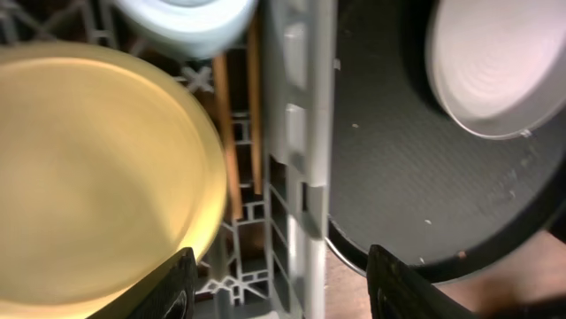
**Question:** So how far away from us is the spot at x=470, y=85 in this picture? Tell me briefly.
**Answer:** Close to 268 mm.

**Question:** At what distance from the camera does the spot at x=529, y=50 appear? Tell me briefly.
**Answer:** Maybe 274 mm.

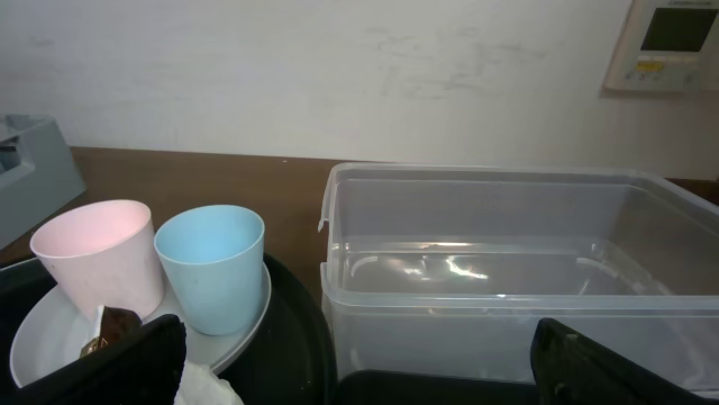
**Question:** So how far away from us is the spot at x=219, y=236 in this picture? Tell me briefly.
**Answer:** Close to 308 mm.

**Question:** At what distance from the camera does the spot at x=124, y=314 appear? Tell me briefly.
**Answer:** Maybe 249 mm.

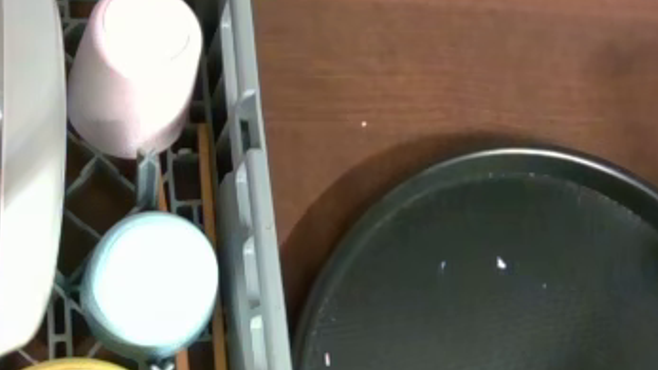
**Question:** So how far away from us is the spot at x=416, y=194 in this picture? Tell me briefly.
**Answer:** Close to 433 mm.

**Question:** At what distance from the camera does the spot at x=583, y=95 appear? Tell me briefly.
**Answer:** Maybe 511 mm.

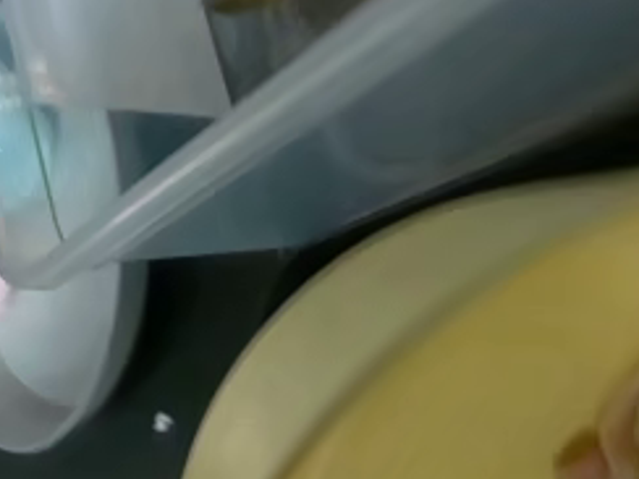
**Question:** So how far away from us is the spot at x=103, y=304 in this picture? Tell me briefly.
**Answer:** Close to 327 mm.

**Question:** At what distance from the camera does the spot at x=281, y=100 appear? Tell me briefly.
**Answer:** Maybe 124 mm.

